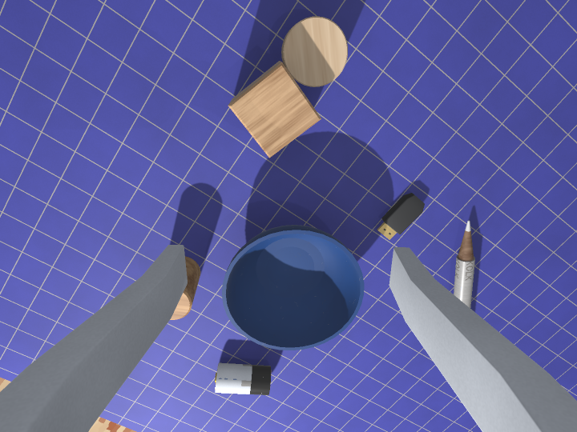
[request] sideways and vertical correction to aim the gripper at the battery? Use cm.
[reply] 4.2 cm to the left, then 19.5 cm down
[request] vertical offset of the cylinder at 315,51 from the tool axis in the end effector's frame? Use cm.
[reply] 8.2 cm up
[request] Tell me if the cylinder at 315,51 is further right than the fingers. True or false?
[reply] True
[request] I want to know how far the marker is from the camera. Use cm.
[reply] Approximately 33.4 cm
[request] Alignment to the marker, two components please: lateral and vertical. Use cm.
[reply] 15.1 cm to the right, then 9.0 cm down
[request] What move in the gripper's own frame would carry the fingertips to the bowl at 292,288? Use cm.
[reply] 0.3 cm to the right, then 11.0 cm down, then 15.7 cm forward
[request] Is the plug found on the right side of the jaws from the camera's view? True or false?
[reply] True
